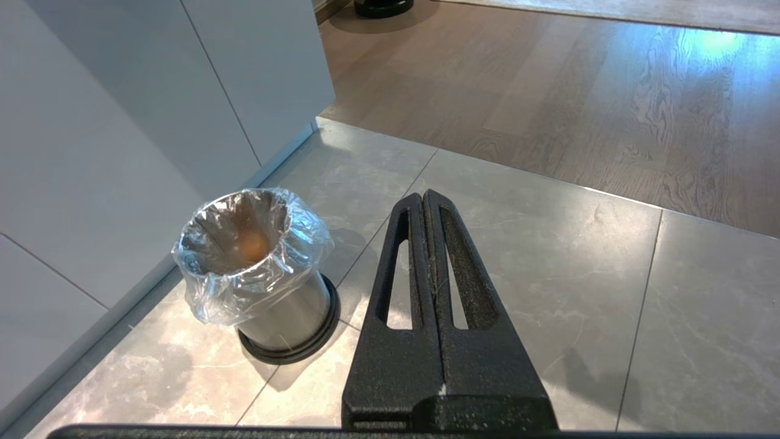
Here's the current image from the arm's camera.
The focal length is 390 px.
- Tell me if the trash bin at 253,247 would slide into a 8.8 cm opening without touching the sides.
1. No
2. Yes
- 1. No
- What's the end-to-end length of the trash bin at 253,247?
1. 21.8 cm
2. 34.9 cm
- 2. 34.9 cm
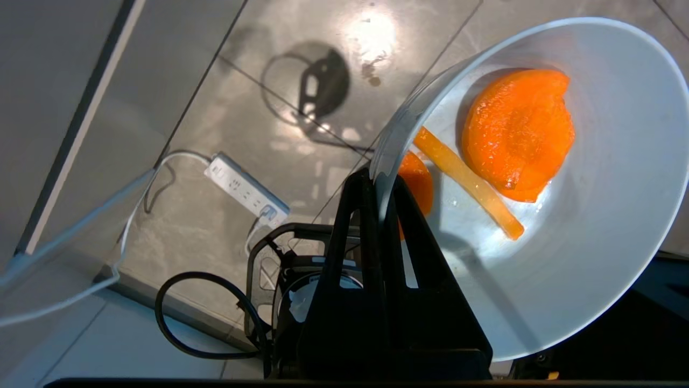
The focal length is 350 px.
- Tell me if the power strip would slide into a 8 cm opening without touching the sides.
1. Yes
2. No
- 1. Yes
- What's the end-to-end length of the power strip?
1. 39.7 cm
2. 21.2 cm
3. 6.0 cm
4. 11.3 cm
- 2. 21.2 cm
